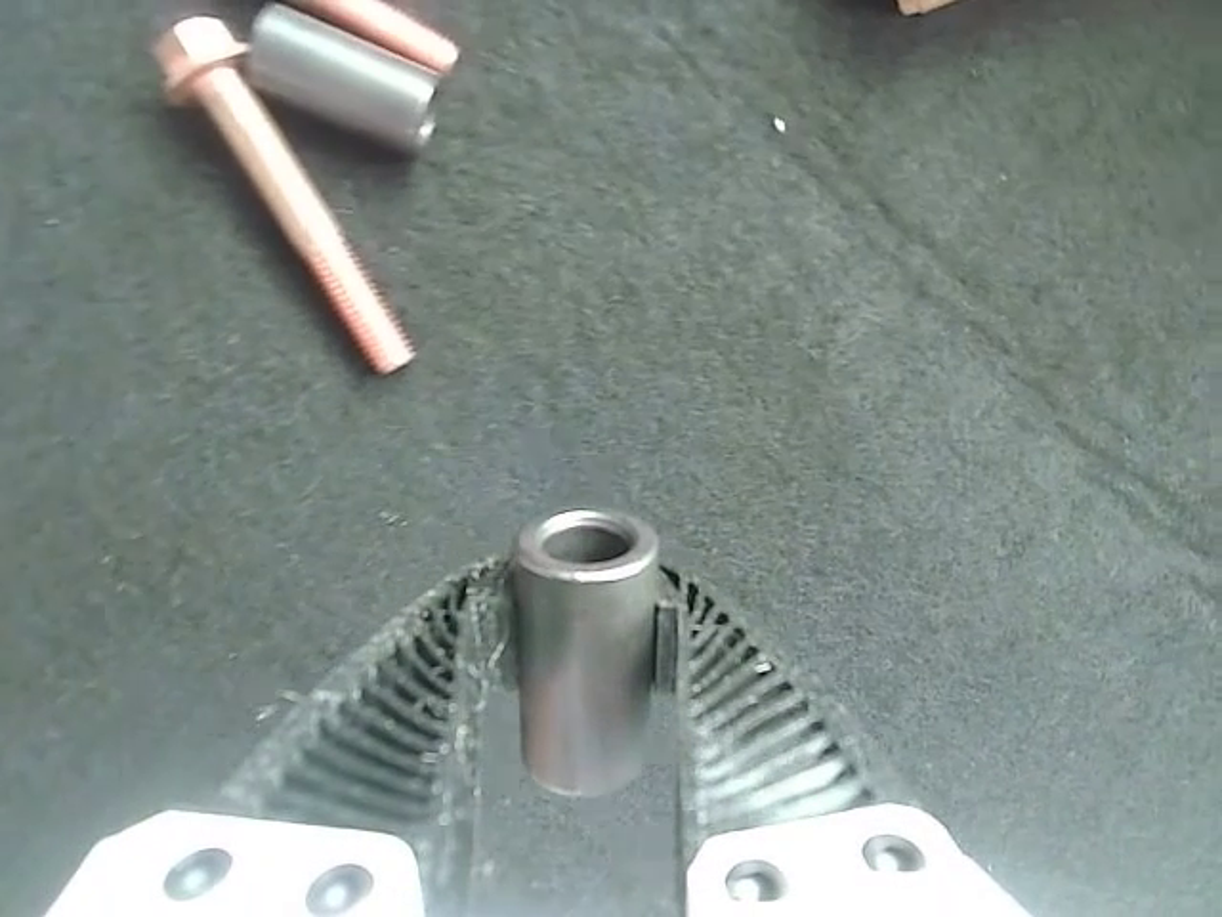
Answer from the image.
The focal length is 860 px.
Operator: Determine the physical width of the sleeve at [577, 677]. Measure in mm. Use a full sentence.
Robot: To grasp the sleeve at [577, 677], the gripper must open about 20 mm.
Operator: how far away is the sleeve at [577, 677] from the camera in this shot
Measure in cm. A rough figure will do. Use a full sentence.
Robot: The depth of the sleeve at [577, 677] is 12 cm.
